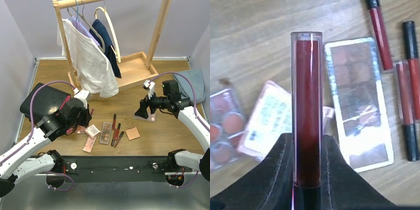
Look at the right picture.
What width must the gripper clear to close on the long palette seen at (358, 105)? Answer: 2.0 in
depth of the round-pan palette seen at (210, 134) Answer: 12.0 in
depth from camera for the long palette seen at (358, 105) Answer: 13.1 in
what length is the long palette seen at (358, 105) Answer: 5.1 in
